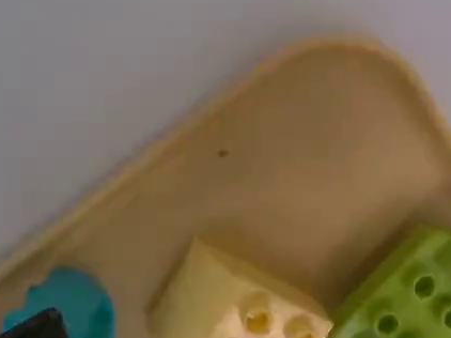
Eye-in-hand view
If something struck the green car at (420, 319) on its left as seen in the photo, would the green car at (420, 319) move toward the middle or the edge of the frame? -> The edge
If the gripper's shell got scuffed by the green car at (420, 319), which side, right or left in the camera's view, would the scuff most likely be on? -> Right
